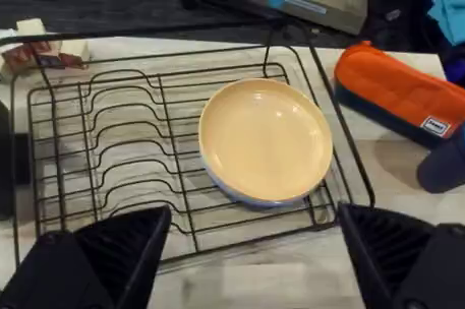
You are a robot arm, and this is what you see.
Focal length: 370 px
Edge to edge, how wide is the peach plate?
0.176 meters.
